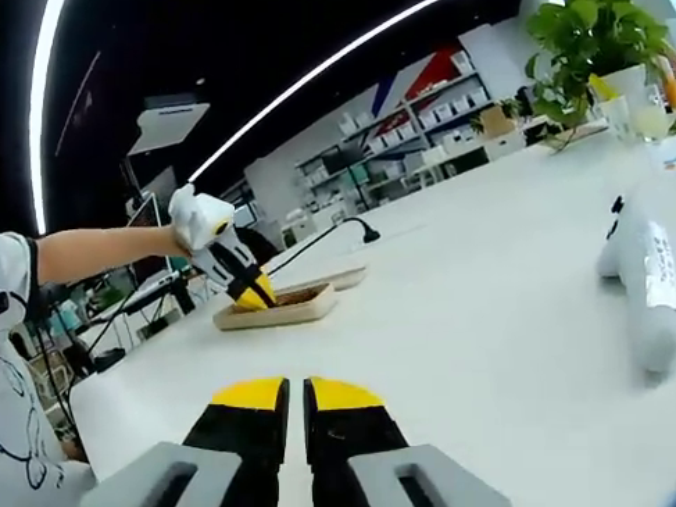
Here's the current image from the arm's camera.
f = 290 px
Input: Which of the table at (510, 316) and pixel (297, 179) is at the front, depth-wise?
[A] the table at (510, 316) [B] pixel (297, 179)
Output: A
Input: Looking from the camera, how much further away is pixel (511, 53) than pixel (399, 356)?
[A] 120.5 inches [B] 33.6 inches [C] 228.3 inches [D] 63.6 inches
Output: A
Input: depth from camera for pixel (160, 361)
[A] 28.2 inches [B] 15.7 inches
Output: B
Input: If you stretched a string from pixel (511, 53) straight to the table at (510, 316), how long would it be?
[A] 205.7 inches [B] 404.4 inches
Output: A
